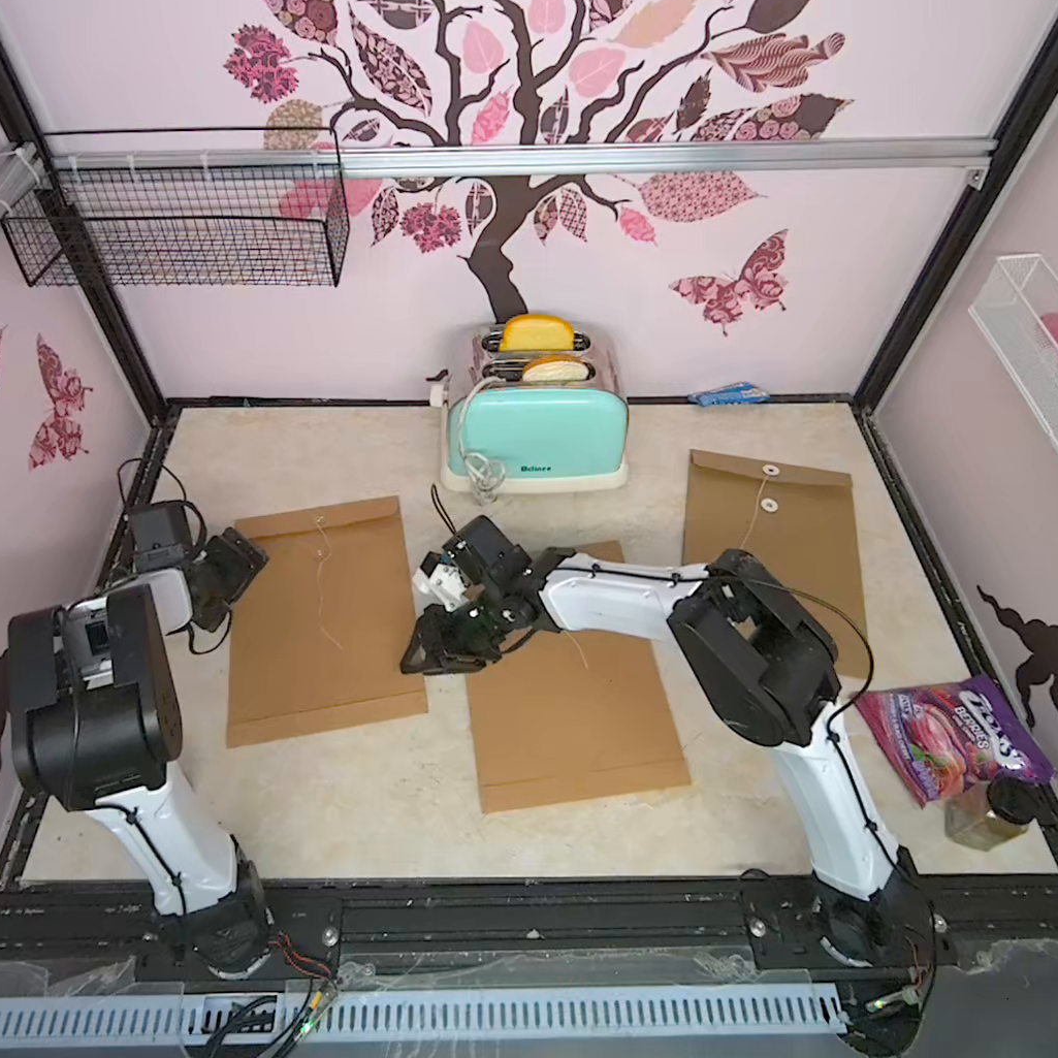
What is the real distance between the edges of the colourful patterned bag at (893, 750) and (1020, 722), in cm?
15.9
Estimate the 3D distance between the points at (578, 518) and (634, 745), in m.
0.327
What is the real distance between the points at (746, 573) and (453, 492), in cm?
58.8
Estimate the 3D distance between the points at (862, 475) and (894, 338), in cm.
21.9
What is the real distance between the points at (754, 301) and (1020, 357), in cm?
35.5
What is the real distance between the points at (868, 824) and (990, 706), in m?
0.395
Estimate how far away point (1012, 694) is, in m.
0.961
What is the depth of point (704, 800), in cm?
84.0
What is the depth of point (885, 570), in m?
1.032
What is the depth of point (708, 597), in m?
0.600
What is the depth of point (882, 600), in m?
1.000
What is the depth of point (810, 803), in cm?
60.8
